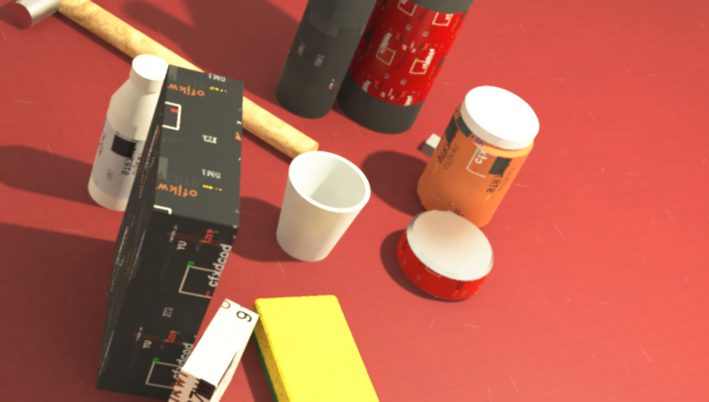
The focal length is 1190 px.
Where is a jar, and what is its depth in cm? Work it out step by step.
Location: (478, 155)
Edge pixels: (450, 212), (511, 93)
Span in the image = √((511 - 450)² + (212 - 93)²) = 134 px
Actual span ≈ 12.5 cm
Depth = focal length · actual span / span in the image = 1190 · 12.5 / 134 = 111.0 cm
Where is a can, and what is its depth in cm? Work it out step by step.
Location: (445, 255)
Edge pixels: (403, 234), (486, 275)
Span in the image = √((486 - 403)² + (275 - 234)²) = 93 px
Actual span ≈ 8.3 cm
Depth = focal length · actual span / span in the image = 1190 · 8.3 / 93 = 106.2 cm
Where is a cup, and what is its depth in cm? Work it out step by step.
Location: (314, 221)
Edge pixels: (313, 260), (335, 155)
Span in the image = √((335 - 313)² + (260 - 155)²) = 107 px
Actual span ≈ 9.5 cm
Depth = focal length · actual span / span in the image = 1190 · 9.5 / 107 = 105.7 cm
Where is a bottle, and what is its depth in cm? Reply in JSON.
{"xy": [126, 133], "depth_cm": 95.8}
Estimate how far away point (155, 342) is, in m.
0.846
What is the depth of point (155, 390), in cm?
88.3
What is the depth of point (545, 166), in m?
1.272
